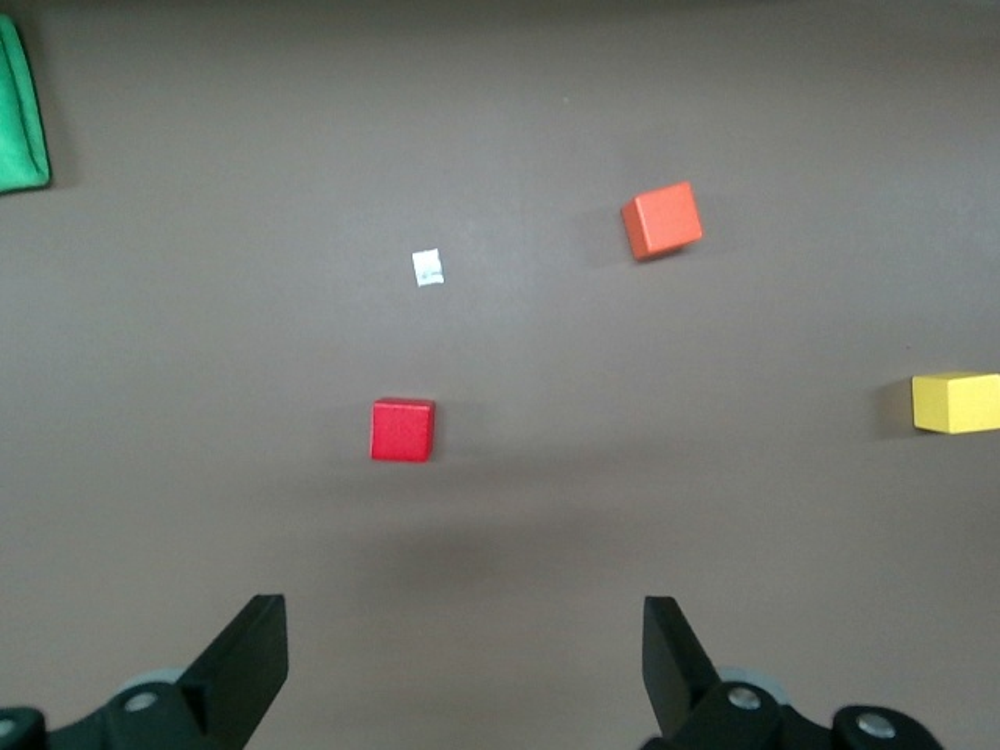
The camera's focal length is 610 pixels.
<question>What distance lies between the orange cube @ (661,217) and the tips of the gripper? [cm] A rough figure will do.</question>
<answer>Estimated at 42cm.</answer>
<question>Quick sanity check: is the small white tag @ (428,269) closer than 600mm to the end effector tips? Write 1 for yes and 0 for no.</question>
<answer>1</answer>
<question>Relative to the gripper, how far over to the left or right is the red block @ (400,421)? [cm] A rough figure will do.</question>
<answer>Just about 8cm left.</answer>
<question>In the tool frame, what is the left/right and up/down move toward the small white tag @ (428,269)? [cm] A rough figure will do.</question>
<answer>Move the gripper 6cm left and 13cm up.</answer>
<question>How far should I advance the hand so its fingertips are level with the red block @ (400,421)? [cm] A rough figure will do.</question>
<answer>Close to 35cm.</answer>
